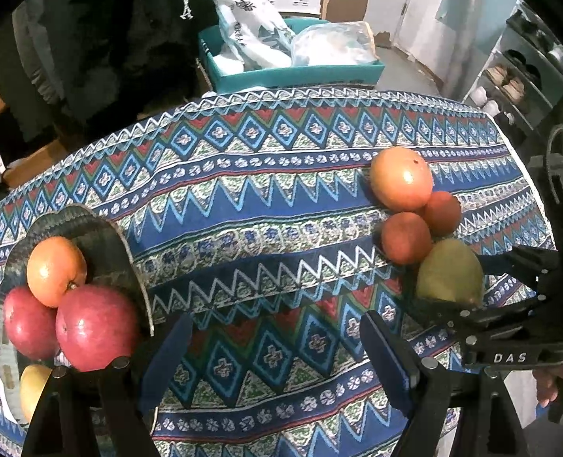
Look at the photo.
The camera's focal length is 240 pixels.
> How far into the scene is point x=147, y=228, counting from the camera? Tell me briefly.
The depth is 18.6 cm.
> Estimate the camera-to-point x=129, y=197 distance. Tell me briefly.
Estimated at 20.9 cm.
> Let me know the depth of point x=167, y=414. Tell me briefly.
I'd estimate 12.8 cm.
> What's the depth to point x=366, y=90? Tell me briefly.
28.3 cm.
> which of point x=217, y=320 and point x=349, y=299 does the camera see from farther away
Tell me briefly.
Point x=349, y=299 is more distant.
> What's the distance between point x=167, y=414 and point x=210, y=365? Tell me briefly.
About 6.2 cm.
